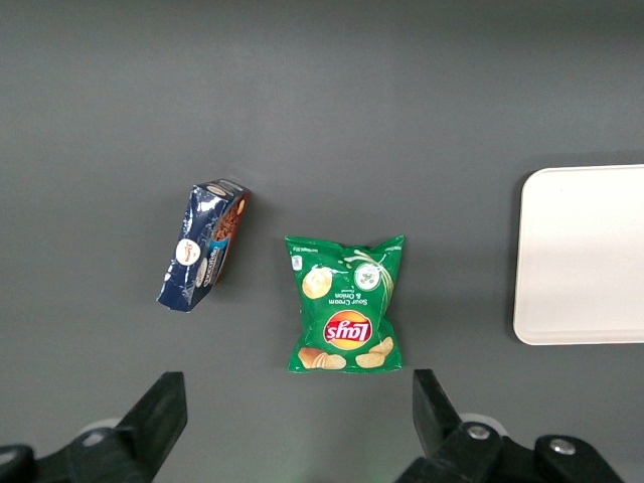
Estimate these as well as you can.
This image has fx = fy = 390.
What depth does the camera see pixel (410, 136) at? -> approximately 528 millimeters
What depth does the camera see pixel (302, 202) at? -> approximately 551 millimeters
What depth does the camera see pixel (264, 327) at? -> approximately 592 millimeters
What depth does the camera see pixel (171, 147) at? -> approximately 532 millimeters
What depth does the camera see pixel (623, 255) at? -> approximately 560 millimeters
